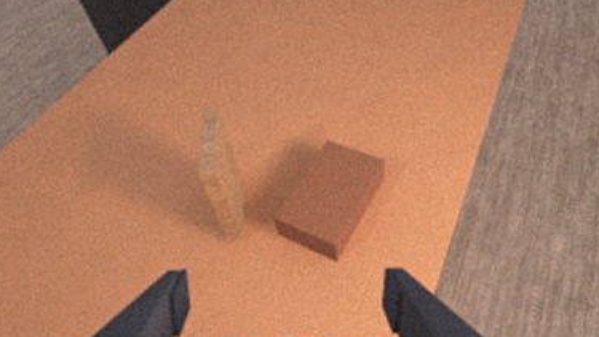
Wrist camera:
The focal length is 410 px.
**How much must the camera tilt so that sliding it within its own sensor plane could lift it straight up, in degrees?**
50 degrees

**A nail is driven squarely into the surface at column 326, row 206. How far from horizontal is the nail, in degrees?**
90 degrees

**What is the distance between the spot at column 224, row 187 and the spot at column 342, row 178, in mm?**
164 mm

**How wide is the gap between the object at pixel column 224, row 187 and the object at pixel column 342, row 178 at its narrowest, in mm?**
47 mm

